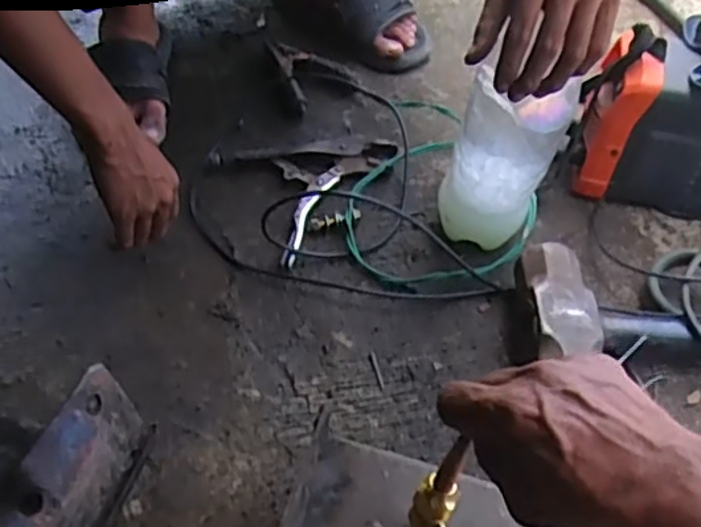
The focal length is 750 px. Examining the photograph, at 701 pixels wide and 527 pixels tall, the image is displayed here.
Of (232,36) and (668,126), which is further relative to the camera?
(232,36)

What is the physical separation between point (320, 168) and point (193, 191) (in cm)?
14.1

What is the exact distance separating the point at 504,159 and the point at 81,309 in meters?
0.42

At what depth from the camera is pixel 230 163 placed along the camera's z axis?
2.723 feet

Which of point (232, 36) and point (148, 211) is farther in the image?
point (232, 36)

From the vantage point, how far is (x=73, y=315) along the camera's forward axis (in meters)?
0.71

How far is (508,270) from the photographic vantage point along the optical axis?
29.39 inches

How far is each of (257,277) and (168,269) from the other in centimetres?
8.9

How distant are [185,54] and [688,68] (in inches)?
23.30

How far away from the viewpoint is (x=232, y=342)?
70.0 cm

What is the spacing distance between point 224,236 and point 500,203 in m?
0.28

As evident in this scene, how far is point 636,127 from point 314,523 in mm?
505

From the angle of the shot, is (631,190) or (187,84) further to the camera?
(187,84)

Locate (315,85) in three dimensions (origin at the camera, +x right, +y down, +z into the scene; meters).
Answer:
(-0.042, -0.214, 0.898)

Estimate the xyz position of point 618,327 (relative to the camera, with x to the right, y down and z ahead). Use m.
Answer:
(0.246, 0.059, 0.687)

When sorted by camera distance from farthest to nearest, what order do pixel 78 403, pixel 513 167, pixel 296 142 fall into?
pixel 296 142 → pixel 513 167 → pixel 78 403

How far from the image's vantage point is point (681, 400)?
2.235 feet

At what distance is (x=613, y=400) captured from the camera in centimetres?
37.3

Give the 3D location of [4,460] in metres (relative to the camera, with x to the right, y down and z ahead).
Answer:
(-0.246, 0.140, 0.532)

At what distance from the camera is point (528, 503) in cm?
37.8

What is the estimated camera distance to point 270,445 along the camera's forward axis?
63.8cm

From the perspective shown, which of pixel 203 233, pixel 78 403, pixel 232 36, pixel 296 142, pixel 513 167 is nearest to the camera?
pixel 78 403

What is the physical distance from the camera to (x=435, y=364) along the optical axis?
0.69 m
